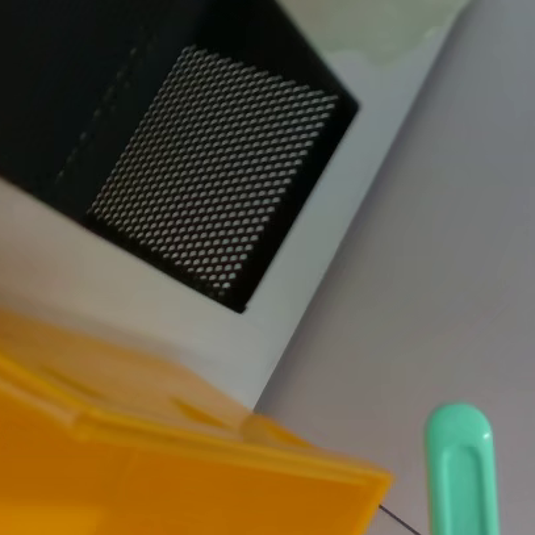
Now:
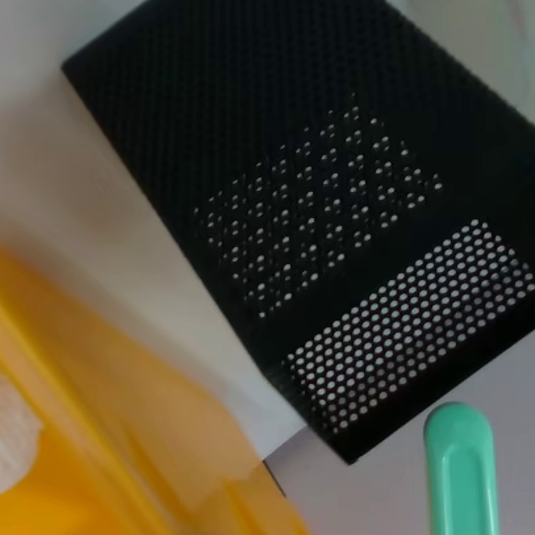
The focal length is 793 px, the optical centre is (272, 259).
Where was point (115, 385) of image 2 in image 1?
[28, 345]
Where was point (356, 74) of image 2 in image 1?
out of view
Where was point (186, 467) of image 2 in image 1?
[114, 385]
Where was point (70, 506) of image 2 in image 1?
[80, 510]
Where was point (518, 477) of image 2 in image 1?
[469, 323]
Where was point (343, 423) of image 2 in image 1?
[223, 284]
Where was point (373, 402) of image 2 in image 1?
[240, 256]
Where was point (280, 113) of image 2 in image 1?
[33, 29]
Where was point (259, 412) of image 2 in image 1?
[222, 364]
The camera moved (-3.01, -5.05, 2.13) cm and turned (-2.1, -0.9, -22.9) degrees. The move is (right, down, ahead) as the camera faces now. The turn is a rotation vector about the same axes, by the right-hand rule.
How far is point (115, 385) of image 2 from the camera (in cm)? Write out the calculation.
Same point in image 1: (28, 345)
Lens distortion: small
With the camera's turn undone = (28, 345) rotated by (2.1, 0.9, 22.9) degrees = (33, 218)
Shift in y = 218 − 385 = -167 px
Pixels from centre = 218 − 259 = -41 px
Depth = (focal length × move down − pixels from centre × move ahead) ÷ shift = (793 × (-5.05) − (-41) × 2.13) ÷ (-167) = (-4004.65 − (-87.33)) ÷ (-167) = -3917.32 ÷ (-167) = 23.5 cm
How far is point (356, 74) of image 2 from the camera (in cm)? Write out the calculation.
Same point in image 1: out of view, so can't triangulate
Estimated depth ≈ 17.6 cm
